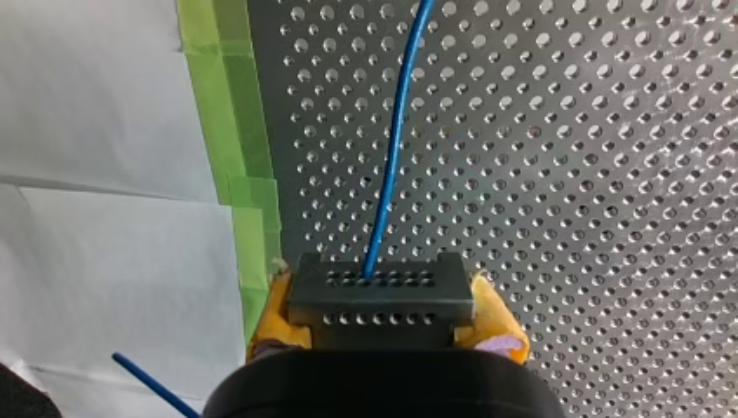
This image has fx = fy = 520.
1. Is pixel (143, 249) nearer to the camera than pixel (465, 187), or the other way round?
pixel (465, 187)
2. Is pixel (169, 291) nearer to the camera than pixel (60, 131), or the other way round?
pixel (60, 131)
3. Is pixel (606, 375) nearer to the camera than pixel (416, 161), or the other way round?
pixel (416, 161)
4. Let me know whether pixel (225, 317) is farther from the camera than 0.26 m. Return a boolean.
true
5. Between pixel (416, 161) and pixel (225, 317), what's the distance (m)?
0.240
